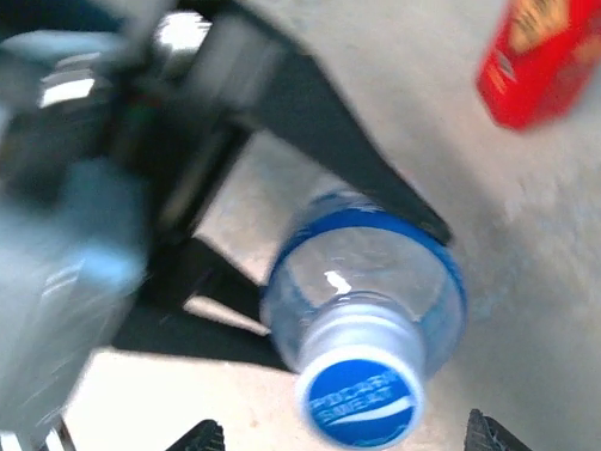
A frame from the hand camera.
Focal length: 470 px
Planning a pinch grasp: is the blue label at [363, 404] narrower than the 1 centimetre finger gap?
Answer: no
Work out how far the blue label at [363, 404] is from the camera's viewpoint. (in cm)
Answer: The depth is 10.3 centimetres.
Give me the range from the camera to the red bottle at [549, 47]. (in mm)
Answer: Approximately 263 millimetres.
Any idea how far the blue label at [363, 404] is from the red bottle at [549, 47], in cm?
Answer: 25.3 centimetres
